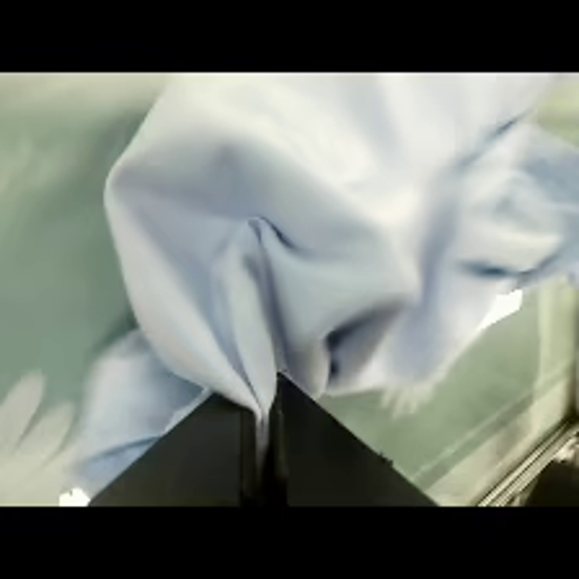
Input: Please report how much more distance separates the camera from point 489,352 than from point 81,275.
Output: approximately 29 cm
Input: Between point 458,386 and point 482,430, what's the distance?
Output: approximately 7 cm
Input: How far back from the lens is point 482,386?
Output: approximately 52 cm
